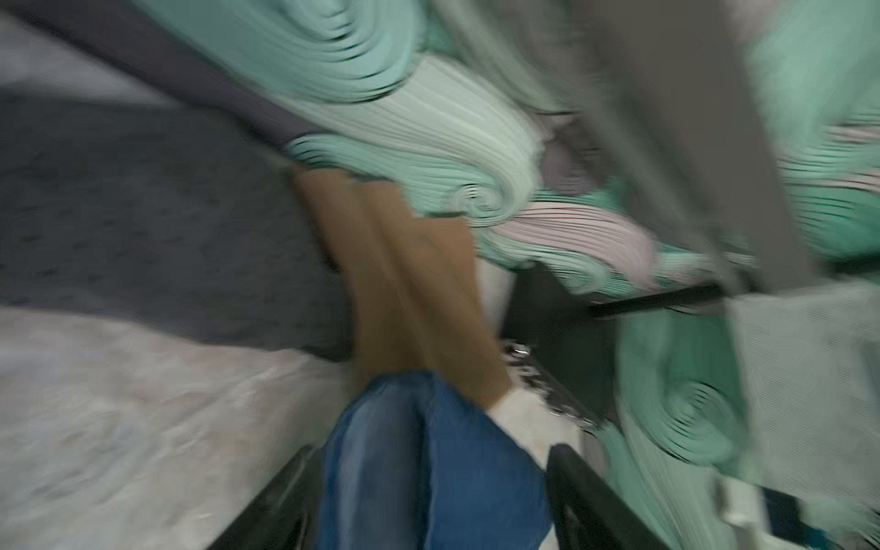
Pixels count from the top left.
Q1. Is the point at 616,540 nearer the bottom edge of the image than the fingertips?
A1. Yes.

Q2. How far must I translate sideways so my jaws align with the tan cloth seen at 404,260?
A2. 4.5 cm to the left.

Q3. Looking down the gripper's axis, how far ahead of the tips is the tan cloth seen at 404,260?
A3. 34.5 cm.

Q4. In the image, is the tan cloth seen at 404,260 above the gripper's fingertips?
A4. Yes.

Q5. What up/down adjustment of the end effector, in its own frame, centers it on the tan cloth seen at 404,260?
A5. 9.6 cm down.

